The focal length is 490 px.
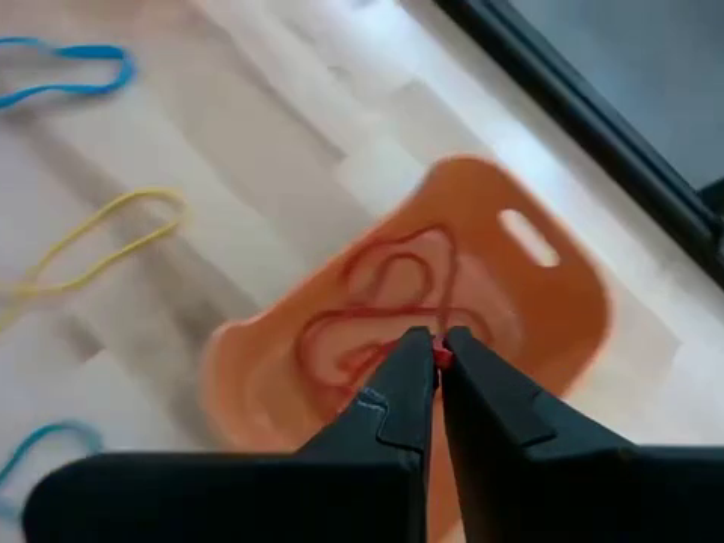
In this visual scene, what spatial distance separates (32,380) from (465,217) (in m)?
0.198

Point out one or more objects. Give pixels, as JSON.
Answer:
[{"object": "orange basket", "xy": [415, 315]}]

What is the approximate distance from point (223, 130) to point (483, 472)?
228mm

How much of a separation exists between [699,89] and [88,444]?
208.2 cm

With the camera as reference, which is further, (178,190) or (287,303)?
(178,190)

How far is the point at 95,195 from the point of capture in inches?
9.15

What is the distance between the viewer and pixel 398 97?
0.935 ft

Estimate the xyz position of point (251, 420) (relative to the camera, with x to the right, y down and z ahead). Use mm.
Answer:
(-46, 62, 211)

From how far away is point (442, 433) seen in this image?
21.4cm

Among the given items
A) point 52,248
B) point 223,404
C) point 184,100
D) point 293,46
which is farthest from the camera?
point 293,46

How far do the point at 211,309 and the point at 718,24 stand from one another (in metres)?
2.351

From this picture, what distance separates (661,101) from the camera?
1.584 metres

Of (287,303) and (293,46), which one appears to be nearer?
(287,303)

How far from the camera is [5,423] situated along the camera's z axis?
0.650 ft

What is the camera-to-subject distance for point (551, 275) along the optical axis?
0.222 m

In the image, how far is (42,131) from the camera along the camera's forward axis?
0.237m

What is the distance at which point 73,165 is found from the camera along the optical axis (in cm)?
23.5

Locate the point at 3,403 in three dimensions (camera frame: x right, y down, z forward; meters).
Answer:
(-0.139, 0.051, 0.200)
